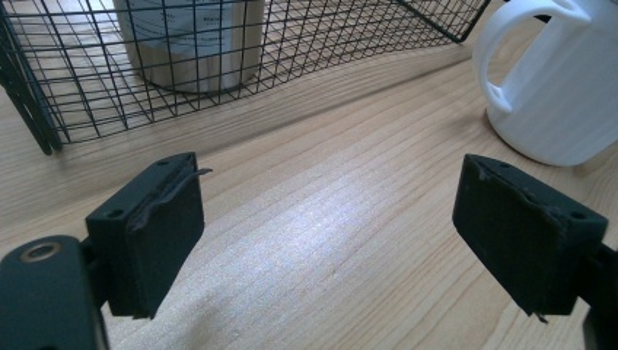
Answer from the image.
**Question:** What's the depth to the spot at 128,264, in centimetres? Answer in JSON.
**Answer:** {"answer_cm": 6.5}

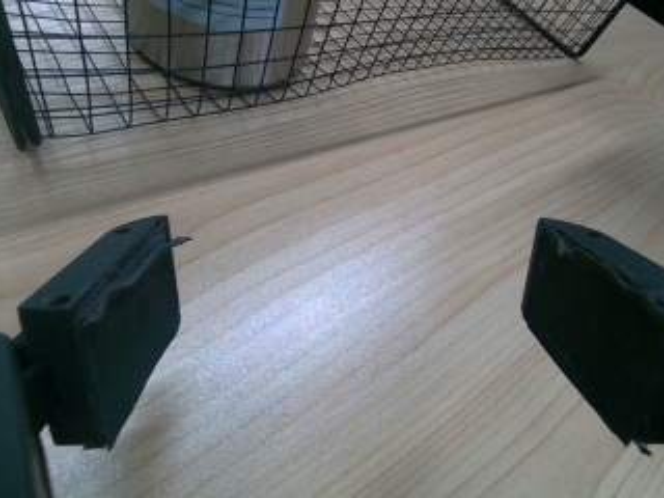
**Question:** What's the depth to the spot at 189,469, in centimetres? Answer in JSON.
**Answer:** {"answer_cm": 11.2}

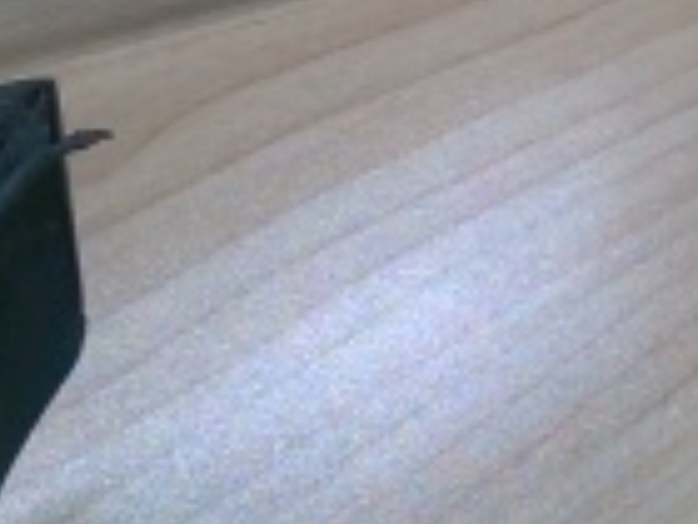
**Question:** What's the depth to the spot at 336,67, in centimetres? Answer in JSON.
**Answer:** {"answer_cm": 17.9}

